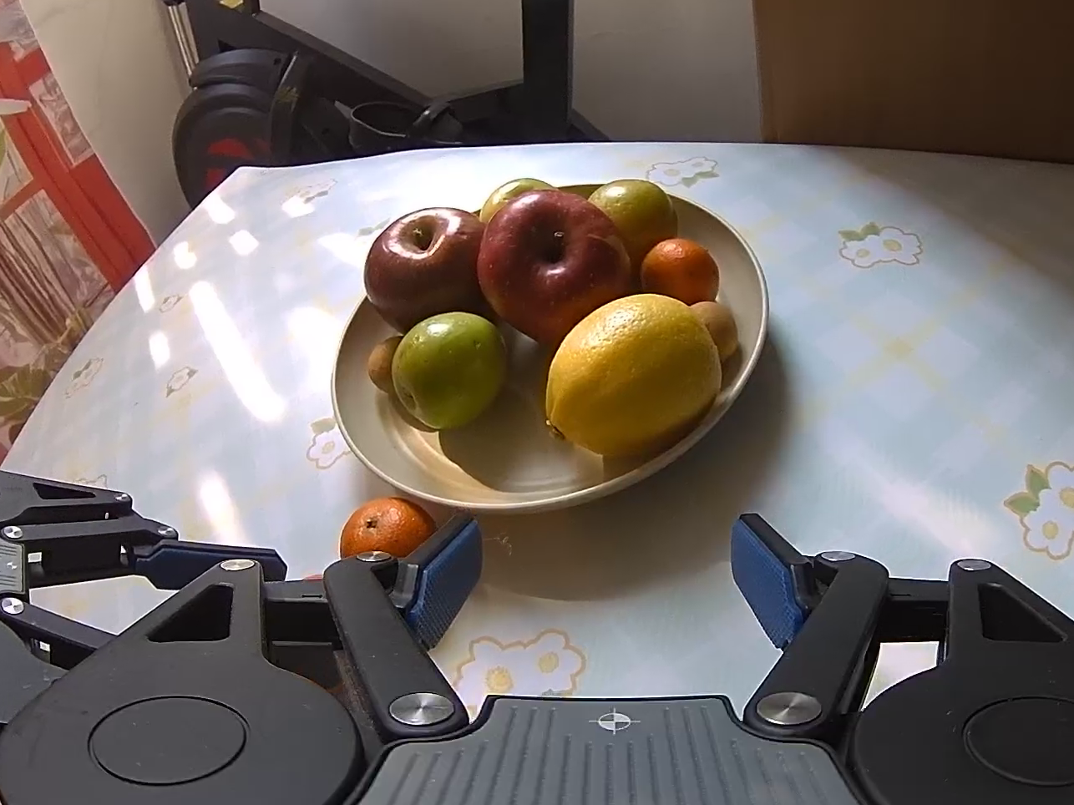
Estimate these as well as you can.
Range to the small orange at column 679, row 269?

It's roughly 0.263 meters from the lens.

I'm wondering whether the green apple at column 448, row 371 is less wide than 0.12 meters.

Yes

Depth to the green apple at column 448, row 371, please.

I'd say 0.238 meters.

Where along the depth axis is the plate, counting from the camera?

0.250 meters, roughly.

